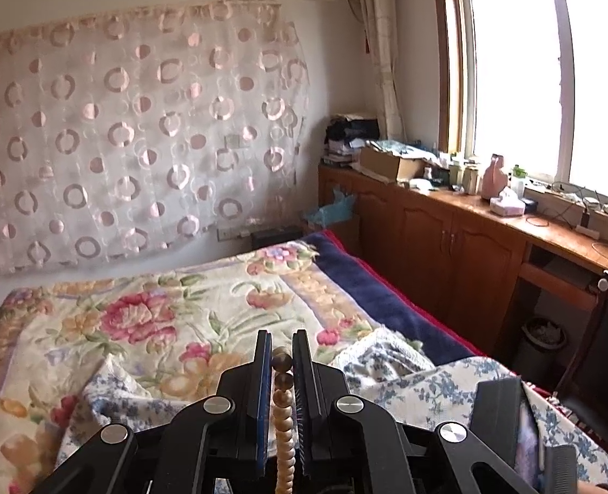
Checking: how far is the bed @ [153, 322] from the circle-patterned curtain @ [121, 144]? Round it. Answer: 4 feet.
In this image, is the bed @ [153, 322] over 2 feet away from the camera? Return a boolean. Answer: True
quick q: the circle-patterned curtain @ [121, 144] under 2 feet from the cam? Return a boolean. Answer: False
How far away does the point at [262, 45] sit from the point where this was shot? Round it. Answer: 6 feet.
